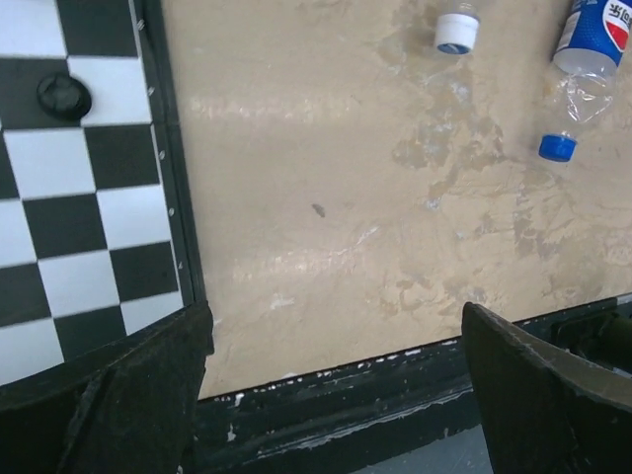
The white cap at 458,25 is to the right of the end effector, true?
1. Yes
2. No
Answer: 1
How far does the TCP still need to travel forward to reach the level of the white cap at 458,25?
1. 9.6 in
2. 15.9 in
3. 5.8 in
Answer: 1
